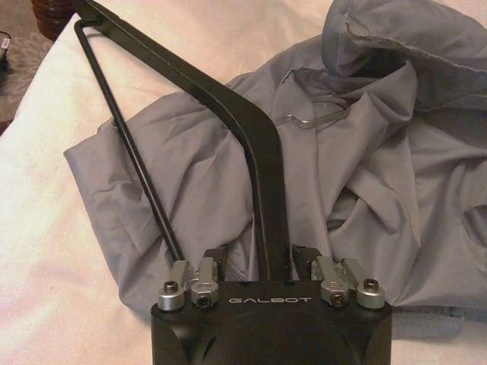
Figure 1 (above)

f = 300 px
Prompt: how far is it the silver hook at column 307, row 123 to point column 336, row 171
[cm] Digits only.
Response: 5.1

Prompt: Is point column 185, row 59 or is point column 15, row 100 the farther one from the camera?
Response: point column 15, row 100

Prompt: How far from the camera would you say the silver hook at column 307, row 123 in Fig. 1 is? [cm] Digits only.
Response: 26.8

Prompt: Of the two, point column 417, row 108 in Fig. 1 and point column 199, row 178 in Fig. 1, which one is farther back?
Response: point column 417, row 108 in Fig. 1

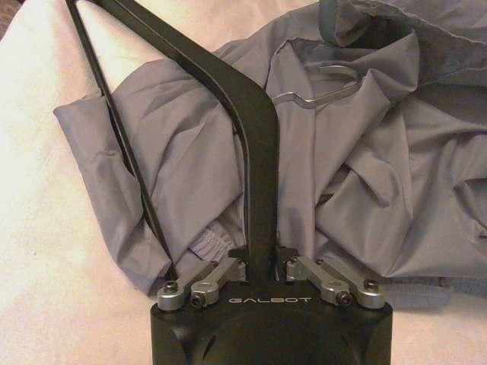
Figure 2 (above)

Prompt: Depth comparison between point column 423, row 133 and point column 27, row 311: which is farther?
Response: point column 423, row 133

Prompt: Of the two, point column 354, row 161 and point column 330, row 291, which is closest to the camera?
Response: point column 330, row 291

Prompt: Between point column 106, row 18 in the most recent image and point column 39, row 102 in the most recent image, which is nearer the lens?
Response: point column 39, row 102 in the most recent image

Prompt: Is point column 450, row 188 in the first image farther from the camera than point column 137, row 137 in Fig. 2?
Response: Yes

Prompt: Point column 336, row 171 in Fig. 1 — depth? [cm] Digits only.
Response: 25.1

